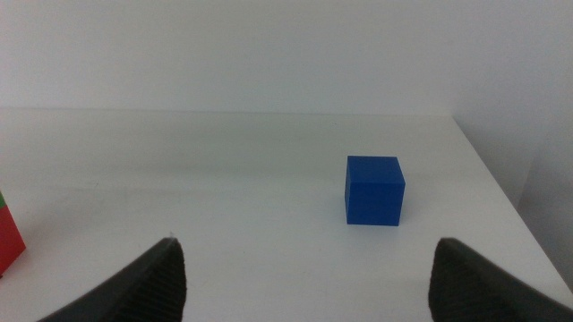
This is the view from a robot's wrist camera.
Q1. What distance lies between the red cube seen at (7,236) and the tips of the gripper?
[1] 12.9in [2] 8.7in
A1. 1

